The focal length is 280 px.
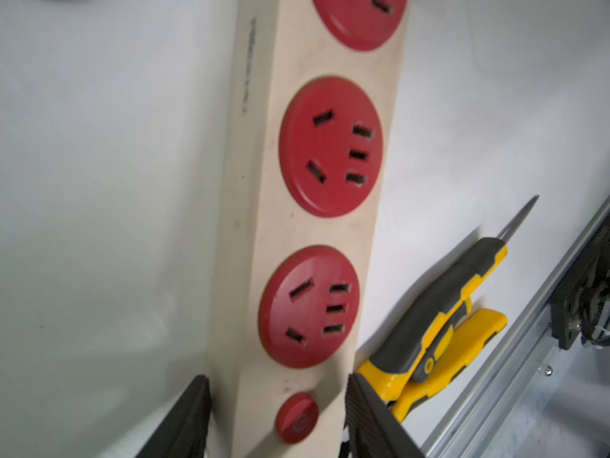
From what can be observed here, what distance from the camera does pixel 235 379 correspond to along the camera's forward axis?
0.07m

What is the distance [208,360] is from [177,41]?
95 millimetres

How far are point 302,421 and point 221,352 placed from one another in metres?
0.03

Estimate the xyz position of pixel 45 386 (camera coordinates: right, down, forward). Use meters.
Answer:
(-0.074, 0.042, 0.072)

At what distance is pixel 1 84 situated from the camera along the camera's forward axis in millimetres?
58

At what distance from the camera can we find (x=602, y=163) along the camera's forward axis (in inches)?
11.59

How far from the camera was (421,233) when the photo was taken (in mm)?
155

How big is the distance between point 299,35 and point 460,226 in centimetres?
14.9

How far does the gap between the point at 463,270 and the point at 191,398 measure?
0.488 ft

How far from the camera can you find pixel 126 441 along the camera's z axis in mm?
87

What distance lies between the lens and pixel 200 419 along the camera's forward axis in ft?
0.25

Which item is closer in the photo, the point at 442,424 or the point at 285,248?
the point at 285,248

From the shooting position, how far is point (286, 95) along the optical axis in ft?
0.22

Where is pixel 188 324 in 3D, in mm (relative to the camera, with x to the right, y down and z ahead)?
(-40, 31, 93)

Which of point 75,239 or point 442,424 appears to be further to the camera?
point 442,424

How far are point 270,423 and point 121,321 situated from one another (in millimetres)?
53

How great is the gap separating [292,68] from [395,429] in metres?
0.09

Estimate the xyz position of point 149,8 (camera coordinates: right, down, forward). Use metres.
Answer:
(-0.042, -0.055, 0.071)

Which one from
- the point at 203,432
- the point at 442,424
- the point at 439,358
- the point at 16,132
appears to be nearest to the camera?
the point at 16,132

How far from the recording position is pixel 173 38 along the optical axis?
0.07 m

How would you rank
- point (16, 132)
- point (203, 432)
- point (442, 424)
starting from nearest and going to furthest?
point (16, 132)
point (203, 432)
point (442, 424)

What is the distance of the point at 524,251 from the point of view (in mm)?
232
